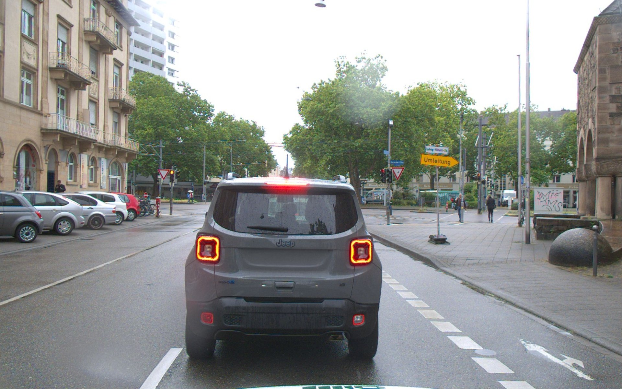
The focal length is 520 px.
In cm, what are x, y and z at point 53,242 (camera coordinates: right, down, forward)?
(-863, 161, 1722)

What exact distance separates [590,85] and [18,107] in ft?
86.7

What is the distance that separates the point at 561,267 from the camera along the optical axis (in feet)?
36.1

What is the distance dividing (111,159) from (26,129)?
13.5 m

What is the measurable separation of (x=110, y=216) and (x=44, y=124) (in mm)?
10969

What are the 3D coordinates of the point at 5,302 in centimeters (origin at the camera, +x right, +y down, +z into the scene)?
(-451, 154, 761)

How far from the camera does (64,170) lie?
108ft

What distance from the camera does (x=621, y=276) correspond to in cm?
981

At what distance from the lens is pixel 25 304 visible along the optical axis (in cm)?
732

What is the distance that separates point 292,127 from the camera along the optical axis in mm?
78044

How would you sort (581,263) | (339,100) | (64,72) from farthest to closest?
(339,100)
(64,72)
(581,263)

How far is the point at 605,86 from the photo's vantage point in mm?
16378

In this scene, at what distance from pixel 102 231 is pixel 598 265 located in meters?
18.7

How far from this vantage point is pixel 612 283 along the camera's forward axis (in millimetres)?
9207

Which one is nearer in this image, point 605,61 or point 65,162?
point 605,61

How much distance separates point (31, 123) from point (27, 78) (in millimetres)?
2692

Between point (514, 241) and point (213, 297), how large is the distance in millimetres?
13928

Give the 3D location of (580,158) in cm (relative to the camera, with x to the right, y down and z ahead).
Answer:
(1107, -131, 2194)

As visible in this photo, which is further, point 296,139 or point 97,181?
point 296,139

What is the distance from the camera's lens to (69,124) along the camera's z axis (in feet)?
103

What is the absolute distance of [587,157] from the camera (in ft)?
63.7

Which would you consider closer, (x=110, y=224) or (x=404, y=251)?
(x=404, y=251)

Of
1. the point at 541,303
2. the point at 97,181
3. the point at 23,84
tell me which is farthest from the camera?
the point at 97,181
